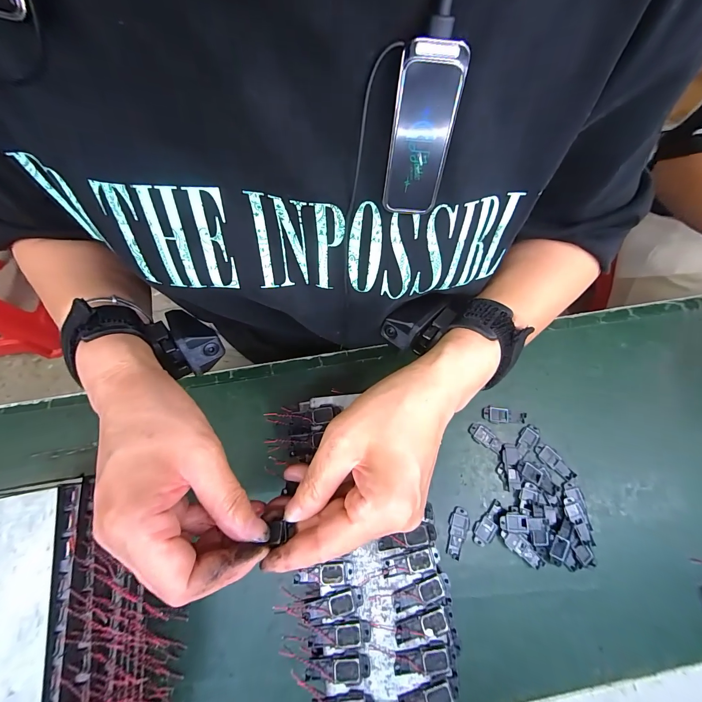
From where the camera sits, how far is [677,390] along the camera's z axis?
12.63 inches

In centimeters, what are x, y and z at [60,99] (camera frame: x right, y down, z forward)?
(-12.9, -11.2, 14.6)

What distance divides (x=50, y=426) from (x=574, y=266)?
47.5 centimetres

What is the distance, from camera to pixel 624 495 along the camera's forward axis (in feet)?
0.963

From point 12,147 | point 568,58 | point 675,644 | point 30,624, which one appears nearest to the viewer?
point 568,58

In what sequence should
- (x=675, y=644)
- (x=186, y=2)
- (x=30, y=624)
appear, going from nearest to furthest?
(x=186, y=2)
(x=30, y=624)
(x=675, y=644)

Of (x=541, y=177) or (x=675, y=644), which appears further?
(x=675, y=644)

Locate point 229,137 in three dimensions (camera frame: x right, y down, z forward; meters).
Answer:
(-0.056, -0.098, 0.152)

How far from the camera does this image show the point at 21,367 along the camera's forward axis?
1034 millimetres

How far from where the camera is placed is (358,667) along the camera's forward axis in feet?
0.677

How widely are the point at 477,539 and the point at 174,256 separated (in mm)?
318

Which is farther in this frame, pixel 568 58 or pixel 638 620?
pixel 638 620

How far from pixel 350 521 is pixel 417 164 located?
6.93 inches

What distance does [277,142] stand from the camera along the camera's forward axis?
0.150 metres

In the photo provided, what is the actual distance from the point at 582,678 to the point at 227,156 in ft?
1.429

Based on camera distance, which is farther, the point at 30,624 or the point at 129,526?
the point at 30,624

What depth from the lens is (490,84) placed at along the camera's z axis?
0.148m

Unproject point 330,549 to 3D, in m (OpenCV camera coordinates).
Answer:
(-0.010, 0.100, 0.167)

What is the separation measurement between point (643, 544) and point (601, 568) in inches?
1.83

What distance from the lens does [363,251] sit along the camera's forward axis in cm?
19.6

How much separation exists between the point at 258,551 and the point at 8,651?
160 mm

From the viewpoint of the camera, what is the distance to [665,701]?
25.2 centimetres

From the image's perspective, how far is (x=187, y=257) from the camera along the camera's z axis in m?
0.197
